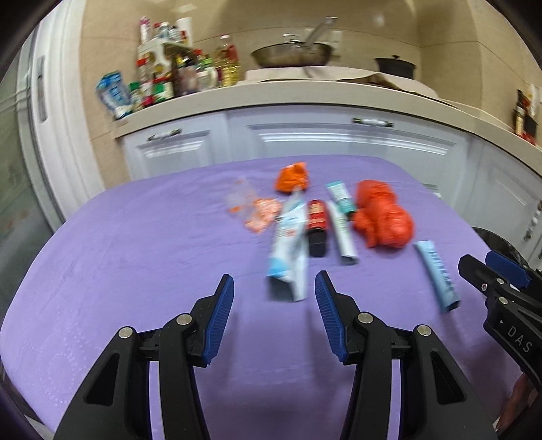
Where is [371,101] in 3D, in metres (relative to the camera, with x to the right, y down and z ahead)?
(0.247, -0.322, 0.418)

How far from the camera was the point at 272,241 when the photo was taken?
0.216 meters

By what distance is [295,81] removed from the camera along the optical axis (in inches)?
16.27

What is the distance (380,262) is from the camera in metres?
0.180

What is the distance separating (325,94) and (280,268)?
47.0cm

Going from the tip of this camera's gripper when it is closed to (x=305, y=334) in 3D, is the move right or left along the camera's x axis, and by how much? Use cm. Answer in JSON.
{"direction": "right", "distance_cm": 2.2}

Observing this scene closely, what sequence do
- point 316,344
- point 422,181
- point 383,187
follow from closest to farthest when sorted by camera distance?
point 316,344, point 383,187, point 422,181

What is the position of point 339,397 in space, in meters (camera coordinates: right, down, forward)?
(0.040, 0.106, 0.092)

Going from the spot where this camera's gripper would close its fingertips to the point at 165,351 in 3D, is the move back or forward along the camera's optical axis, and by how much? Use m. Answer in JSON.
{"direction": "back", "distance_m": 0.075}

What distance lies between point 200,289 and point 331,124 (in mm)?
508

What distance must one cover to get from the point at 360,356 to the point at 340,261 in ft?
0.423

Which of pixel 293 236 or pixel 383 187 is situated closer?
pixel 293 236

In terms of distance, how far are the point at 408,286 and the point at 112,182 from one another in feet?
2.618

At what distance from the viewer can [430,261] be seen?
0.518ft

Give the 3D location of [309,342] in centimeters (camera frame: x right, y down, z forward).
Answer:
(2.4, 8.0, 12.7)

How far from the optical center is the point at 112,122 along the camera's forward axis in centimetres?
47.4

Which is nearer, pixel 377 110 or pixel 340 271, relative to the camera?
pixel 340 271

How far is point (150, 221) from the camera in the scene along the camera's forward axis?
0.265m

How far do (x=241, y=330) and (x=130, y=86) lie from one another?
74.3 cm

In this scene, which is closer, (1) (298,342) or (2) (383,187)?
(1) (298,342)

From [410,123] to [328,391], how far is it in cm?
63.3

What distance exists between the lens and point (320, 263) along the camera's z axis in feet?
0.610

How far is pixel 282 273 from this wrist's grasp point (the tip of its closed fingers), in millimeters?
14

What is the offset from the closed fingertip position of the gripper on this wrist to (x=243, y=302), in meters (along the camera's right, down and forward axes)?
(-0.025, 0.026, 0.028)

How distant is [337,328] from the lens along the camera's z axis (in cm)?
7.6

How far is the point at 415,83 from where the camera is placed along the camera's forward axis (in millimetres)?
492

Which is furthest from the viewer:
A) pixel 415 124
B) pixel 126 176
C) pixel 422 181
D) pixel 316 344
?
pixel 126 176
